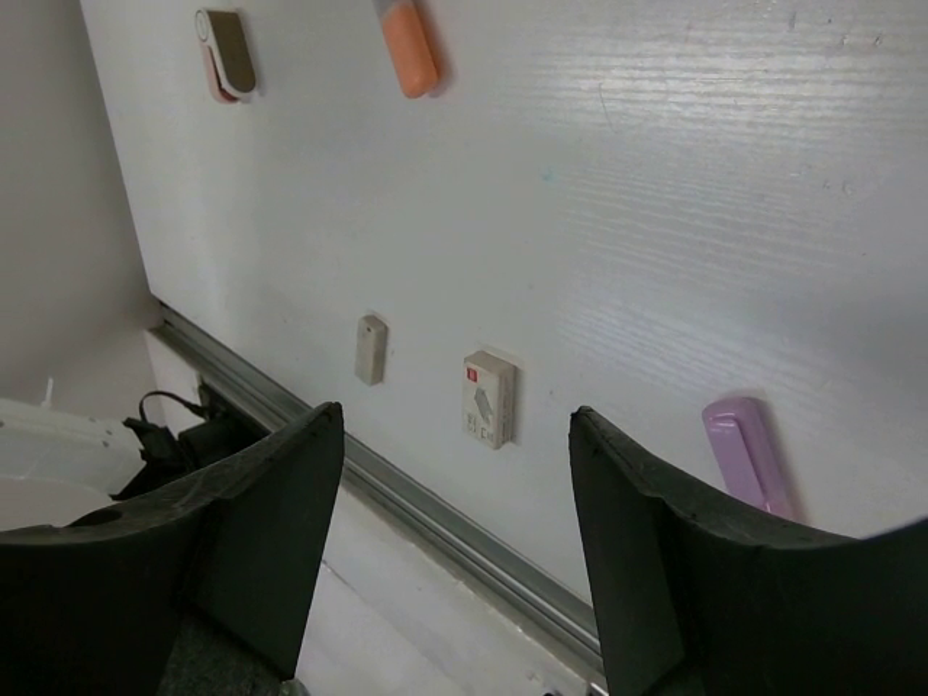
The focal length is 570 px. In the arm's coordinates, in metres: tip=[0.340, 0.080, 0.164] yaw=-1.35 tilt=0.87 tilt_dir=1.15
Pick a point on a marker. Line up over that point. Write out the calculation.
Marker: at (408, 44)
Going straight down, the gripper lands at: (700, 295)
Offset right in the image ≈ -0.167 m
Offset up in the image ≈ 0.107 m
Image right, in the arm's axes = (cos(yaw), sin(yaw)) = (cos(-1.35), sin(-1.35)) = (0.219, -0.976)
Image up, in the arm's axes = (-sin(yaw), cos(yaw)) = (0.976, 0.219)
Move = offset right × image right + offset up × image up = -0.167 × (0.219, -0.976) + 0.107 × (0.976, 0.219) = (0.068, 0.186) m
Target = tip + move = (0.340, 0.080) + (0.068, 0.186) = (0.408, 0.266) m
Length of the move = √(0.068² + 0.186²) = 0.198 m
Lined up before moving (within 0.02 m)? 0.198 ≥ 0.02, so no
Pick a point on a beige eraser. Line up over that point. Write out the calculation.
Beige eraser: at (373, 350)
Going straight down, the gripper lands at: (700, 295)
Offset right in the image ≈ -0.233 m
Offset up in the image ≈ -0.092 m
Image right, in the arm's axes = (cos(yaw), sin(yaw)) = (cos(-1.35), sin(-1.35)) = (0.219, -0.976)
Image up, in the arm's axes = (-sin(yaw), cos(yaw)) = (0.976, 0.219)
Move = offset right × image right + offset up × image up = -0.233 × (0.219, -0.976) + (-0.092) × (0.976, 0.219) = (-0.141, 0.207) m
Target = tip + move = (0.340, 0.080) + (-0.141, 0.207) = (0.199, 0.287) m
Length of the move = √((-0.141)² + 0.207²) = 0.250 m
Lined up before moving (within 0.02 m)? 0.250 ≥ 0.02, so no
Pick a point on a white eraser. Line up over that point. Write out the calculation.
White eraser: at (489, 399)
Going straight down, the gripper lands at: (700, 295)
Offset right in the image ≈ -0.112 m
Offset up in the image ≈ -0.088 m
Image right, in the arm's axes = (cos(yaw), sin(yaw)) = (cos(-1.35), sin(-1.35)) = (0.219, -0.976)
Image up, in the arm's axes = (-sin(yaw), cos(yaw)) = (0.976, 0.219)
Move = offset right × image right + offset up × image up = -0.112 × (0.219, -0.976) + (-0.088) × (0.976, 0.219) = (-0.110, 0.090) m
Target = tip + move = (0.340, 0.080) + (-0.110, 0.090) = (0.230, 0.170) m
Length of the move = √((-0.110)² + 0.090²) = 0.142 m
Lined up before moving (within 0.02 m)? 0.142 ≥ 0.02, so no
